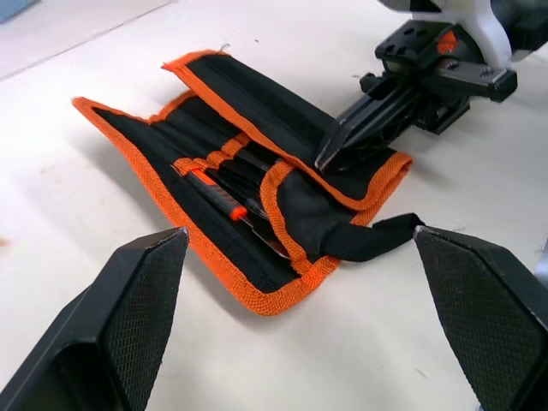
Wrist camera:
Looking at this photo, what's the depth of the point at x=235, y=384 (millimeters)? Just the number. 135
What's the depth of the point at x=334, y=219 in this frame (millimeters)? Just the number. 187
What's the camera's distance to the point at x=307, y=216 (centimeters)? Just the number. 18.6
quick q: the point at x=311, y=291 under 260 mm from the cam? Yes.
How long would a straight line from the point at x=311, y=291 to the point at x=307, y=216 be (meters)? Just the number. 0.043
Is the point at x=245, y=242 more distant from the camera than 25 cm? No.
